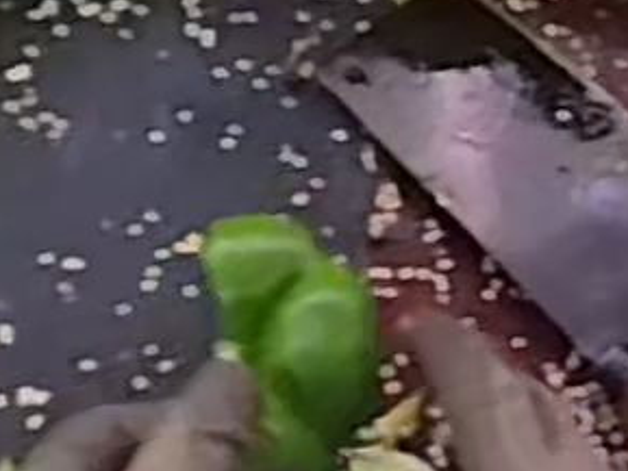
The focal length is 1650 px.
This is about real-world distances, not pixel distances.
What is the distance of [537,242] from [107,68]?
19.2 centimetres

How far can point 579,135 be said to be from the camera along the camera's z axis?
64.9 cm

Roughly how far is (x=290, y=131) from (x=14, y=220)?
112 mm

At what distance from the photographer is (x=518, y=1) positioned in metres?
0.683

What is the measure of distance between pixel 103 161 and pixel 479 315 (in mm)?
160

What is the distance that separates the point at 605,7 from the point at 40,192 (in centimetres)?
24.1

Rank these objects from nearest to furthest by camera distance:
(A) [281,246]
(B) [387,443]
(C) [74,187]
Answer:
(A) [281,246] → (B) [387,443] → (C) [74,187]

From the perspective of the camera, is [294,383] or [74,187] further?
[74,187]

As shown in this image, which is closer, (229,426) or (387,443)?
(229,426)

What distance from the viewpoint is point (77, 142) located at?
66.0 centimetres

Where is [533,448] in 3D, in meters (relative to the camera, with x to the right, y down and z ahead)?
(0.057, 0.056, 0.428)

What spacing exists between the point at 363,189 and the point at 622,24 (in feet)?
0.434

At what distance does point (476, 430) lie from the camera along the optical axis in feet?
1.427

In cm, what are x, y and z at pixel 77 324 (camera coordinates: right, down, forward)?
(-8.8, 3.3, 62.3)

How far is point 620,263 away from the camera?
61.3cm

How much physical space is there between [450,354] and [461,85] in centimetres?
22.3

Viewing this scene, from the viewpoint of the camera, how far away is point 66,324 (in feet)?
2.046

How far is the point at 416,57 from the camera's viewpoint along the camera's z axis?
0.668 m

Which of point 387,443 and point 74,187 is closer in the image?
point 387,443

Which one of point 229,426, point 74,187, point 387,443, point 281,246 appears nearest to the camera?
point 229,426

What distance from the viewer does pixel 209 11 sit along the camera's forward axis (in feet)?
2.265

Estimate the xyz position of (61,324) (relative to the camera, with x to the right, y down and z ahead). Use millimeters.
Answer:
(-93, 33, 624)

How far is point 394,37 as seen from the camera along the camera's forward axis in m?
0.673
